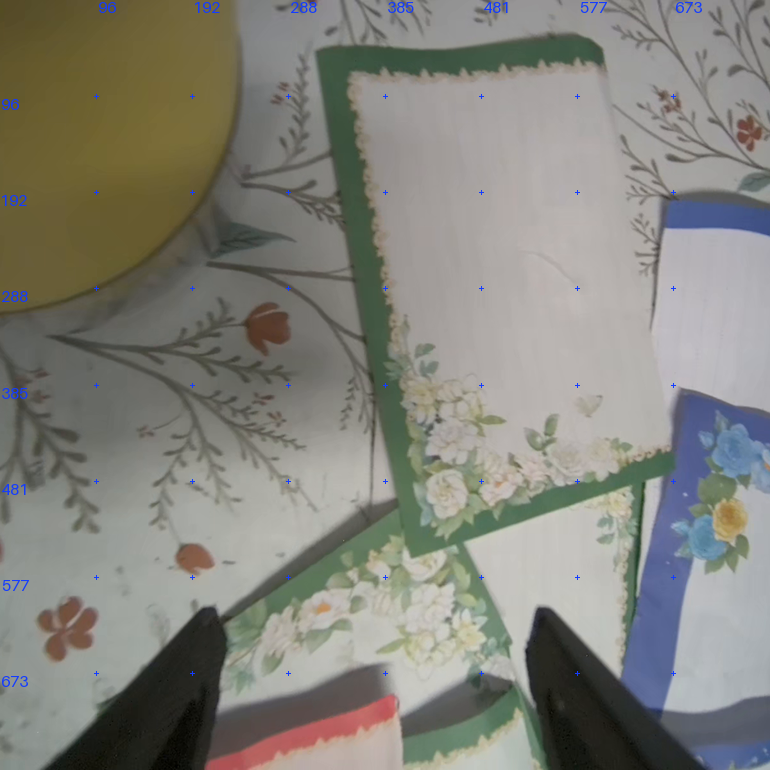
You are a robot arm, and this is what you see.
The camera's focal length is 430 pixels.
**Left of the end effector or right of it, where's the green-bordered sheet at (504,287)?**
Right

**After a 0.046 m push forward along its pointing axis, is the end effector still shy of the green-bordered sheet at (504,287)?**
Yes

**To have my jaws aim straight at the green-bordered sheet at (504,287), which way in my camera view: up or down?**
Up

